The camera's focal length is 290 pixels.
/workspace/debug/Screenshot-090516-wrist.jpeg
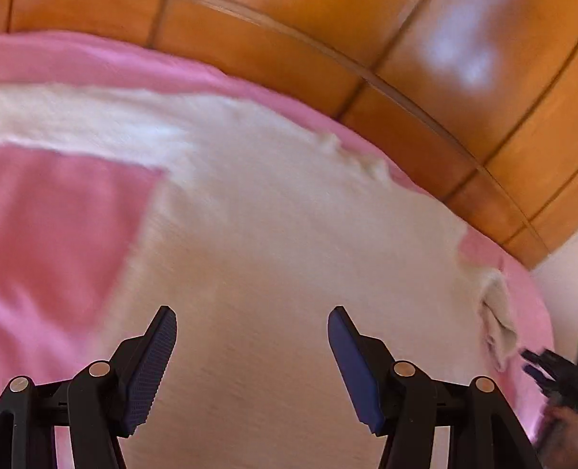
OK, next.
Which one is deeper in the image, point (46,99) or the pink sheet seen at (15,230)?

Point (46,99) is further away.

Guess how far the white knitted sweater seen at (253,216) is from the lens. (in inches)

10.6 inches, roughly.

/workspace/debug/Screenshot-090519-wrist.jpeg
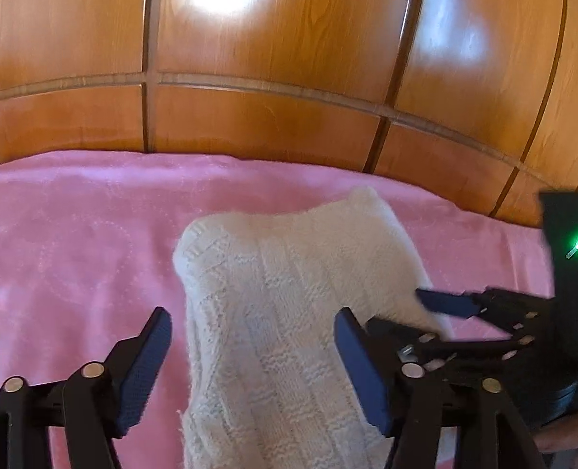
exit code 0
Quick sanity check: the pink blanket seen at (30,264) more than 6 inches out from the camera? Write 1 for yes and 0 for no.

1

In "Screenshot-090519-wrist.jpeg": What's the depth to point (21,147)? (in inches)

14.2 inches from the camera.

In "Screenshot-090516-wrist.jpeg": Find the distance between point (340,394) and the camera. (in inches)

8.0 inches from the camera.

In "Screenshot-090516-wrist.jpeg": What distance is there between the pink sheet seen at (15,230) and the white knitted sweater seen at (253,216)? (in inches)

It's about 8.2 inches.

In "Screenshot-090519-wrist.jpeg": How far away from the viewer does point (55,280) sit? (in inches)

The camera is 8.6 inches from point (55,280).

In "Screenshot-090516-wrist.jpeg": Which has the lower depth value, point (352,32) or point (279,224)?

Looks like point (279,224).

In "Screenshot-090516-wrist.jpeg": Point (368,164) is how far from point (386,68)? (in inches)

Around 8.3 inches.

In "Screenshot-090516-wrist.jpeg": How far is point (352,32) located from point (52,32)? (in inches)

That's roughly 21.6 inches.

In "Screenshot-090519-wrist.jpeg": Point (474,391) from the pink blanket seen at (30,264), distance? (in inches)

Approximately 14.5 inches.

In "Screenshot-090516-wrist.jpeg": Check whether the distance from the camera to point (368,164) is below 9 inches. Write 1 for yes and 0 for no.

0

